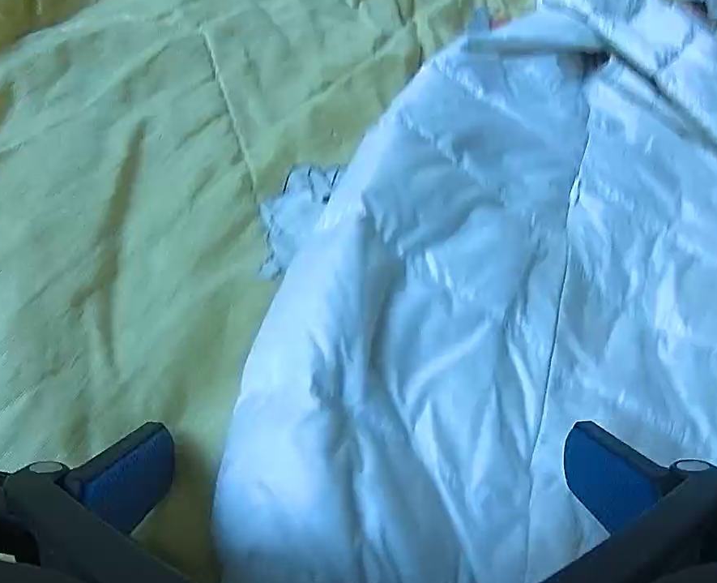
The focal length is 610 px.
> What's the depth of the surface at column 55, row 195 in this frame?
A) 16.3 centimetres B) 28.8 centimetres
A) 16.3 centimetres
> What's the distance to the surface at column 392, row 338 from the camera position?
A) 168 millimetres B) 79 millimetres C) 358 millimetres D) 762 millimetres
A) 168 millimetres
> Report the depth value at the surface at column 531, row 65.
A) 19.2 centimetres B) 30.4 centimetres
B) 30.4 centimetres
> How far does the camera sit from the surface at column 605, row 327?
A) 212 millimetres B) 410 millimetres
A) 212 millimetres
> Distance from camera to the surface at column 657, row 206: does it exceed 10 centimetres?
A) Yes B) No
A) Yes
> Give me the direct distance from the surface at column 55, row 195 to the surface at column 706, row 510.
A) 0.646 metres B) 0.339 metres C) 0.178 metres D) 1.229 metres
C) 0.178 metres
